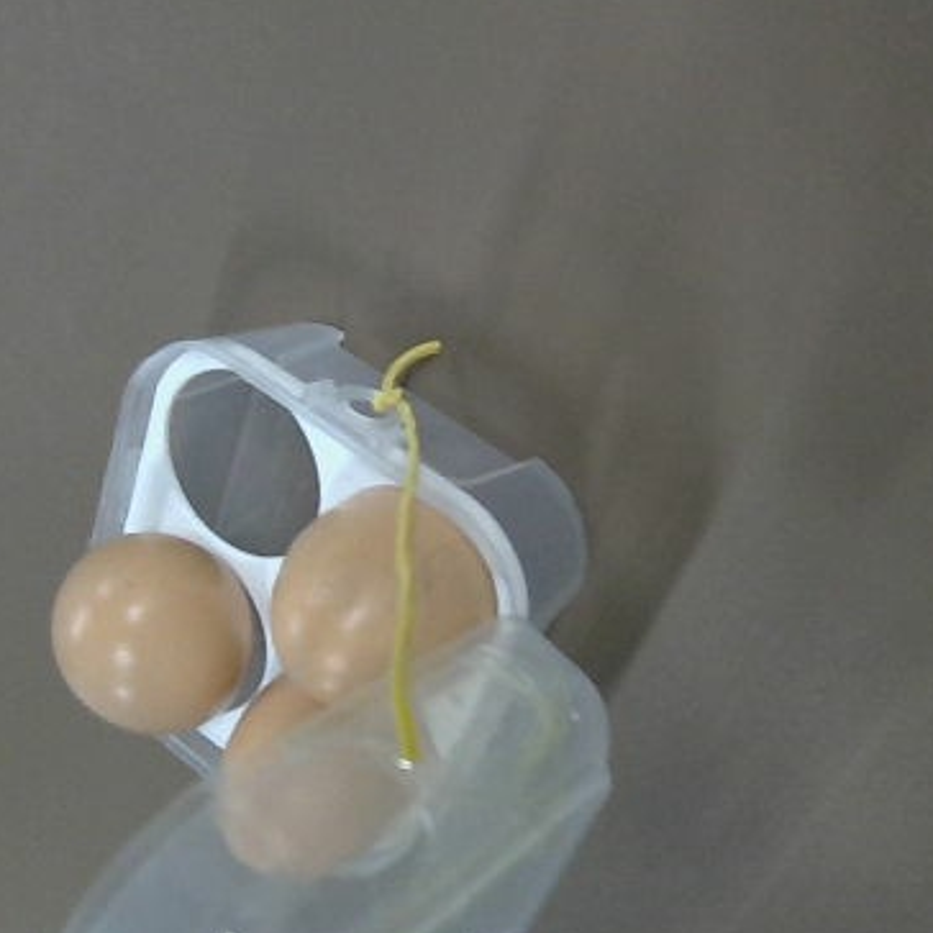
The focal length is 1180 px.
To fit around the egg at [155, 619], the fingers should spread 1.7 inches.
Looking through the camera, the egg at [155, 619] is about 9.7 inches away.
